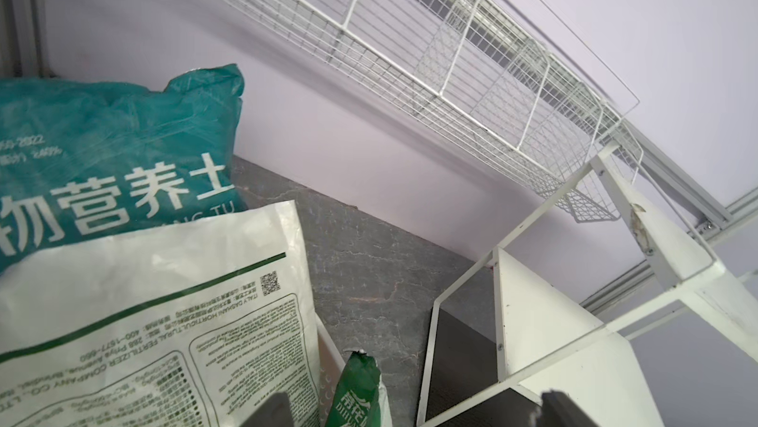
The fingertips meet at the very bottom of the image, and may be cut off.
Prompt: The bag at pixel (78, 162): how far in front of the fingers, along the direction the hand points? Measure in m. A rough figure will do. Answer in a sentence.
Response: Moving straight along its axis, the tool tip reaches the level of the bag at pixel (78, 162) after 0.12 m.

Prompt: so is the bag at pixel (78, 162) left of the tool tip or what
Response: yep

